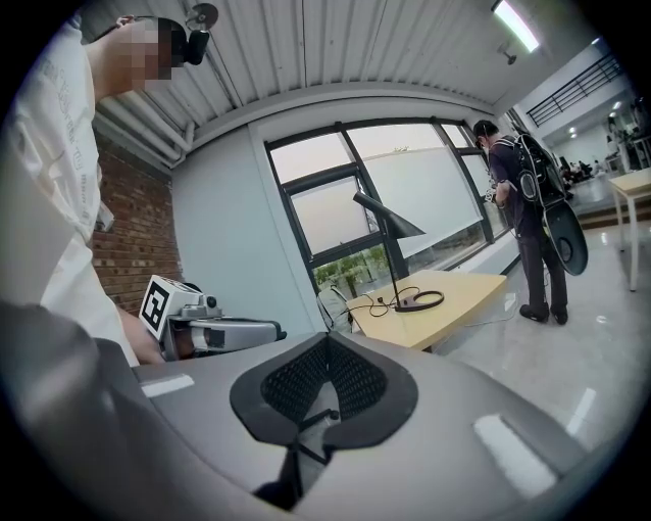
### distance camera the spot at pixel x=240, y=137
1.22 meters

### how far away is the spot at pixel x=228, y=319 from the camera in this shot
0.21 meters

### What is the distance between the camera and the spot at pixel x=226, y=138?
1.21 meters

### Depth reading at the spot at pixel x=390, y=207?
1.64 meters

